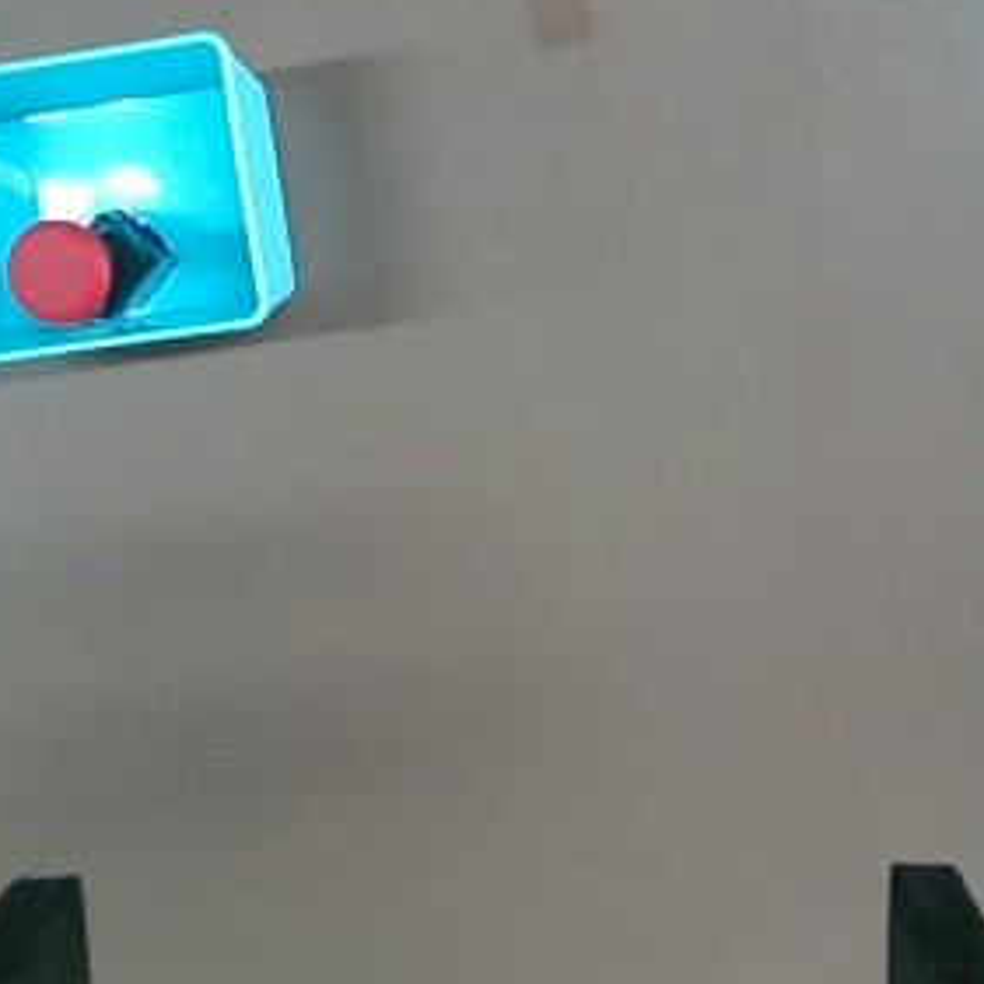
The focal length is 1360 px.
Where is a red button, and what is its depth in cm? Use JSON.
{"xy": [61, 260], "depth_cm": 49.5}
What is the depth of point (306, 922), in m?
0.60
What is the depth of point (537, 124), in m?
0.56
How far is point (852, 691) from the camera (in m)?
0.58
